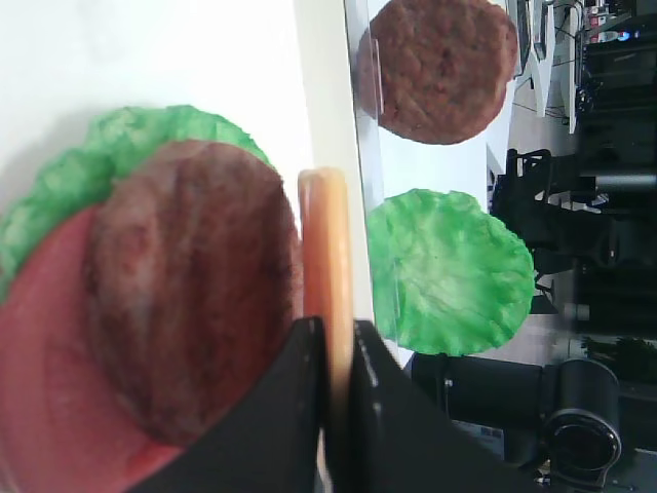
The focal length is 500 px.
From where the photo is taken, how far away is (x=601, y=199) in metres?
5.77

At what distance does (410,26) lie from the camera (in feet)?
0.91

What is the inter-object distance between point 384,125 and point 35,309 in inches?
9.00

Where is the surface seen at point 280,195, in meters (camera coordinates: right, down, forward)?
(-0.016, -0.009, 0.168)

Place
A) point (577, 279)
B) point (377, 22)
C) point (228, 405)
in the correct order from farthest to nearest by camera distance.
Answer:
point (577, 279) → point (377, 22) → point (228, 405)

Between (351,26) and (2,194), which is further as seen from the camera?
(351,26)

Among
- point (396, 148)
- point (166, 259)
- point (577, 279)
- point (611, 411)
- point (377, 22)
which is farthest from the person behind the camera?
point (577, 279)

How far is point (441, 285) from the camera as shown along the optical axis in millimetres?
321

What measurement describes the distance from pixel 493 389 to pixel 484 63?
0.32 meters

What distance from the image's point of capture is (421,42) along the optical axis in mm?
276

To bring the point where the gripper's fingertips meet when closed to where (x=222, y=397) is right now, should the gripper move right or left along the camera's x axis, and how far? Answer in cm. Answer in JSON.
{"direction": "left", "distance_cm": 3.1}

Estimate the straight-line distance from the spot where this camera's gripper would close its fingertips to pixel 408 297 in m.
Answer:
0.22

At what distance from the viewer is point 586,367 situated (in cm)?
48.1

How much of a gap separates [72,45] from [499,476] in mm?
158

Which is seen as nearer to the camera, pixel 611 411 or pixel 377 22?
pixel 377 22

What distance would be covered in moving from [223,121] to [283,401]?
114 millimetres

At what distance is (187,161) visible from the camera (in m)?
0.13

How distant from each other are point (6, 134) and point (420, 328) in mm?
264

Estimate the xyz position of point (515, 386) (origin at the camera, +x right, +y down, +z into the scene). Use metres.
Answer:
(0.172, 0.151, 0.468)

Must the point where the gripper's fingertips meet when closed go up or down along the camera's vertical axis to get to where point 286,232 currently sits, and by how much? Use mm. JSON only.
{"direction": "up", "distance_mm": 25}

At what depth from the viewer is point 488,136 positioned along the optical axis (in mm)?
924

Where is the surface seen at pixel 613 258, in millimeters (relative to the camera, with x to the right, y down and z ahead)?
(1320, 161, 2361)

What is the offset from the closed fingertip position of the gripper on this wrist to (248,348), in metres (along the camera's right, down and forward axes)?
(-0.026, 0.011, 0.034)

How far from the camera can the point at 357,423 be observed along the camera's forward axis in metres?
0.09

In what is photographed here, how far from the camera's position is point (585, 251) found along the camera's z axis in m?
2.48

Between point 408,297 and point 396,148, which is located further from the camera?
point 396,148
